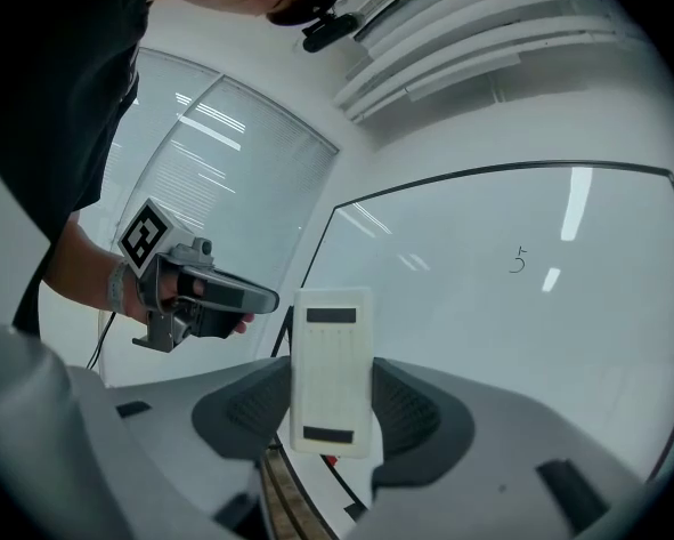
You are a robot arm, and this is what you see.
### What's the camera's distance to the white eraser at pixel (332, 367) (millimetres)? No need to be exact.
103 millimetres

### Give me the depth of the point at (444, 195). Report lengths in millimetres. No need to be exact.
424 millimetres

### How far is the point at (200, 150) from me, looking through this camera (millimetres)? No need to be exact.
788 millimetres

### In this picture, how far from the camera is the point at (437, 201) (millimetres)? No need to be exact.
437 millimetres

### Say how far the white eraser at pixel (332, 367) is from the point at (284, 359). Report lengths in millimetres. No need to be exact.
32 millimetres

### Between the point at (246, 185) and the point at (284, 359), which is nearer the lens?
The point at (284, 359)

### how far away is the point at (375, 185) from the camera in this shot
Report lengths in millimetres. No need to be exact.
1270 millimetres

